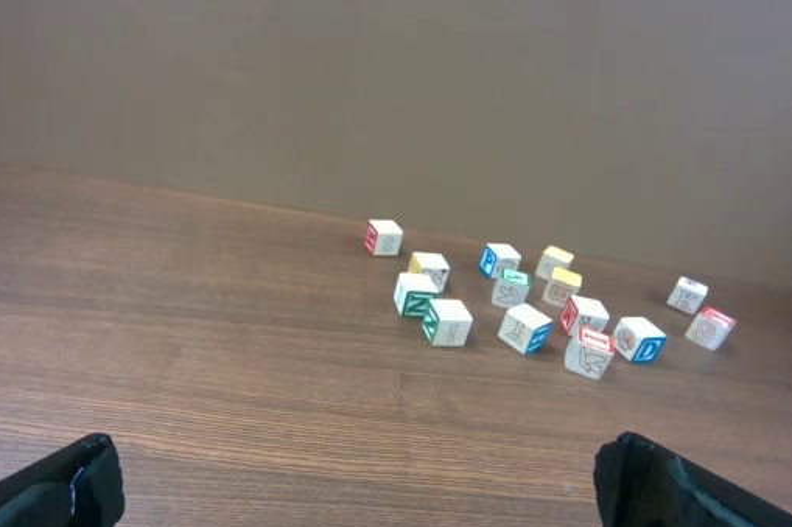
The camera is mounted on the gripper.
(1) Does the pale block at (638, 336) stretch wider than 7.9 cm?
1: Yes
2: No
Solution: 2
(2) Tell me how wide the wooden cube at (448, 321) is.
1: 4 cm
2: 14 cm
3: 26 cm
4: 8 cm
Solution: 1
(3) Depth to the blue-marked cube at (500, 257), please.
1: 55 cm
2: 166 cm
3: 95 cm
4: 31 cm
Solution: 1
